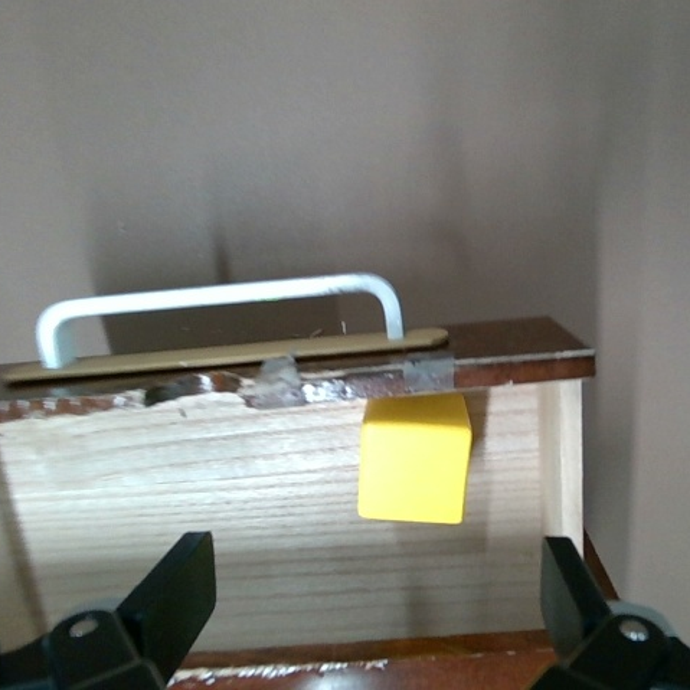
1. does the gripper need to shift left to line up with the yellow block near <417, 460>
No.
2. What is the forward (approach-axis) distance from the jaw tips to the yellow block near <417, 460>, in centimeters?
9.3
